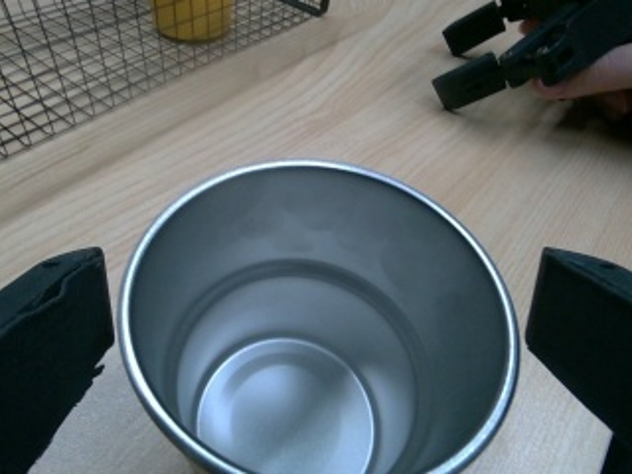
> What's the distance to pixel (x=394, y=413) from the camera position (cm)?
13.4 cm
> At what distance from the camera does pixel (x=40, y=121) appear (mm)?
234 mm
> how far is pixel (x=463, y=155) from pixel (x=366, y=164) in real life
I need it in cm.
6.4 cm
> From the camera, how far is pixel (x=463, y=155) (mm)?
269 mm
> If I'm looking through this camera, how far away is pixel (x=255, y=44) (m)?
0.325 m
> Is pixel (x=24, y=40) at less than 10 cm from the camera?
no
